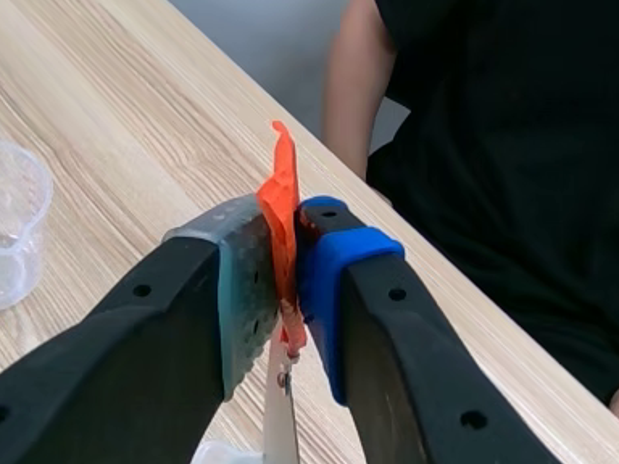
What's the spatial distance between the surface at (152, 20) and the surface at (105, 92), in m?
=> 0.130
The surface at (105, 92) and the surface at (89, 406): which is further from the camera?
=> surface at (105, 92)
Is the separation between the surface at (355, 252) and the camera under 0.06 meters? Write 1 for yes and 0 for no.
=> 0
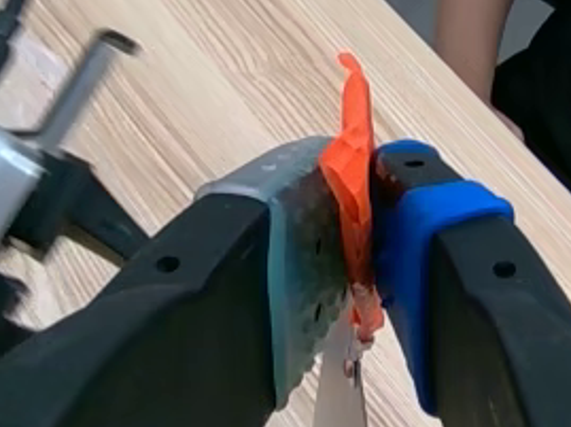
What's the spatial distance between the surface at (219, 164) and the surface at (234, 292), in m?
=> 0.424
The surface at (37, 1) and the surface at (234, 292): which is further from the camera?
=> surface at (37, 1)
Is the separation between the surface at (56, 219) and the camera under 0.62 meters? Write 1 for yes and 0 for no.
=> 1
